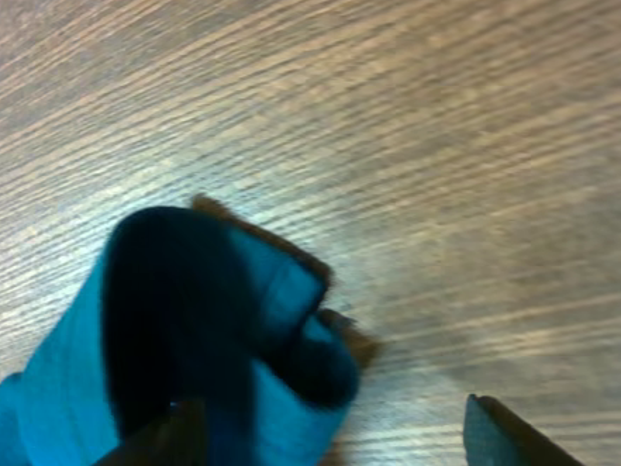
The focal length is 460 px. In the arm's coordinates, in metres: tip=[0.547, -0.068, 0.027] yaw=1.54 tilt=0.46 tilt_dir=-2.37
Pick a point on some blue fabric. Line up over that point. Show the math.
Blue fabric: pixel (189, 324)
Spot straight below the gripper: (388, 359)
Error right in the picture ~ -0.059 m
Error up in the picture ~ 0.007 m
Picture right, in the arm's axes = (cos(yaw), sin(yaw)) = (cos(1.54), sin(1.54)) = (0.031, 1.000)
Picture up, in the arm's axes = (-sin(yaw), cos(yaw)) = (-1.000, 0.031)
Move = error right * picture right + error up * picture up = -0.059 * (0.031, 1.000) + 0.007 * (-1.000, 0.031) = (-0.009, -0.059) m
New position = tip + move = (0.547, -0.068) + (-0.009, -0.059) = (0.538, -0.127) m
Distance to move = sqrt((-0.009)**2 + (-0.059)**2) = 0.060 m
Lined up to begin with (within 0.02 m)? 0.060 >= 0.02, so no
